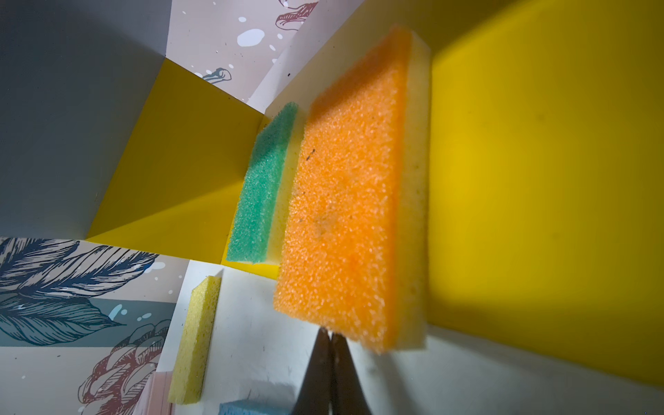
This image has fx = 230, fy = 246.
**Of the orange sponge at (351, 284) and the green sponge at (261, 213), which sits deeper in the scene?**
green sponge

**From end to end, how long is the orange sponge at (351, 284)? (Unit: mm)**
113

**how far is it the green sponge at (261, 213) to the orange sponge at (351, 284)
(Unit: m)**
0.100

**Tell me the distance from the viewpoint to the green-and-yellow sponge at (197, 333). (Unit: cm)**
26.1

